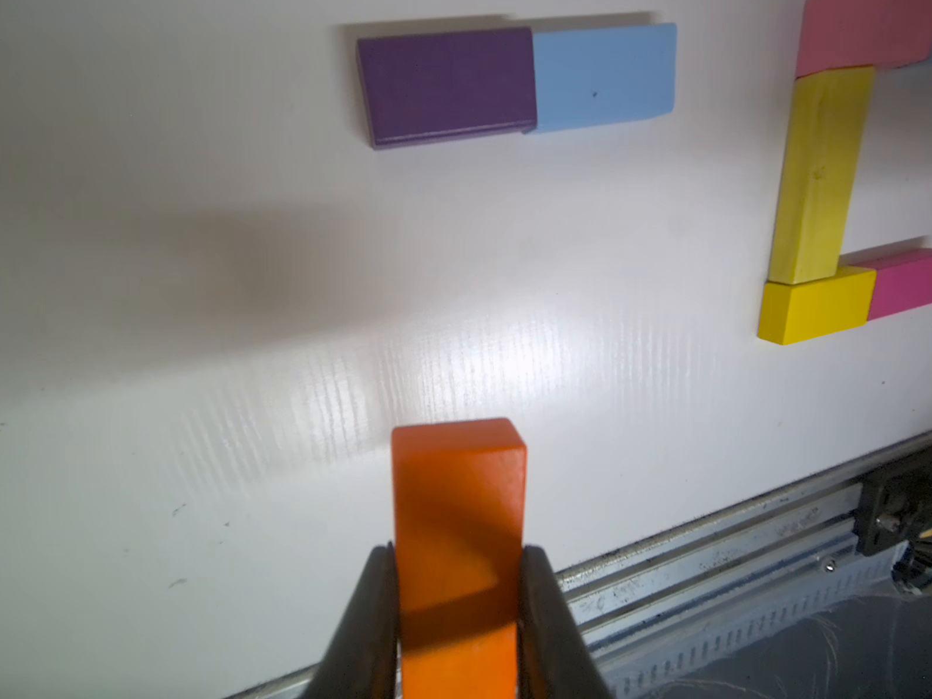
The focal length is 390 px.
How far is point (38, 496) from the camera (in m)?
0.148
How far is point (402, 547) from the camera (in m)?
0.078
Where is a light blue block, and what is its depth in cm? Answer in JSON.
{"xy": [602, 71], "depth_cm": 14.4}
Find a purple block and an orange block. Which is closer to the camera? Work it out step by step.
Purple block: at (445, 86), depth: about 13.2 cm
Orange block: at (457, 462), depth: about 7.7 cm
Comparison: 7.7 < 13.2
Answer: orange block
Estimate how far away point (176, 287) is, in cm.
14.0
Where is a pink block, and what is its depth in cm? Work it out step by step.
Position in the image: (911, 282)
Opposite edges: (903, 253), (916, 307)
Size in the image = sqrt((916 - 903)^2 + (307 - 253)^2) = 56 px
Actual size: about 3.1 cm
Depth = focal length * actual size / size in the image = 390 * 3.1 / 56 = 21.6 cm
